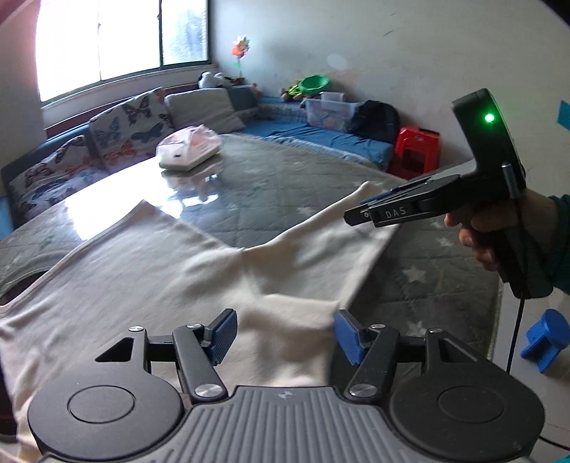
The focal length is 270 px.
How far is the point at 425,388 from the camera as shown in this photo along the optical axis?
0.055m

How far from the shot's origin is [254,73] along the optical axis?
236.0 centimetres

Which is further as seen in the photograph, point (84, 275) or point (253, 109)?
point (253, 109)

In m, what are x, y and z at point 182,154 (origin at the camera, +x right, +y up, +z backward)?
(-0.194, 0.181, -0.444)

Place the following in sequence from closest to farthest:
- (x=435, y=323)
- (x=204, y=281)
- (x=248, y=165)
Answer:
(x=435, y=323) < (x=204, y=281) < (x=248, y=165)

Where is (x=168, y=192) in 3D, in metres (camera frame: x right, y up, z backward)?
(-0.194, 0.096, -0.394)

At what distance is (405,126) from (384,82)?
0.455 meters

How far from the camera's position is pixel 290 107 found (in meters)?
2.107

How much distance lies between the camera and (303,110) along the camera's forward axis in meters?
2.043

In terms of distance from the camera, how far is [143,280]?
0.755 feet

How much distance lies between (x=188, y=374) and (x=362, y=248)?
23.2 centimetres

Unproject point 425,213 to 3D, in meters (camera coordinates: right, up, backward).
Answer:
(0.111, 0.030, -0.191)

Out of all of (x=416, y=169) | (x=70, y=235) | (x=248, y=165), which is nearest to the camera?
(x=70, y=235)

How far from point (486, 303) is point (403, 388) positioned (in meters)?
0.234

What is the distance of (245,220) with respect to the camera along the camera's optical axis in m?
0.319

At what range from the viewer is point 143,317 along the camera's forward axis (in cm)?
19.6

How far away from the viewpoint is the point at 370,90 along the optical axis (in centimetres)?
182.0

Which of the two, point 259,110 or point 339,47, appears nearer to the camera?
point 339,47

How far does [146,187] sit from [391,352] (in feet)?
1.522

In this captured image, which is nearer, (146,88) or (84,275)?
(84,275)

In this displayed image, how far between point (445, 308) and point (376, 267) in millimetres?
82

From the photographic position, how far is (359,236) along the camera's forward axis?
0.284m

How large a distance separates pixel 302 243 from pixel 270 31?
9.069ft
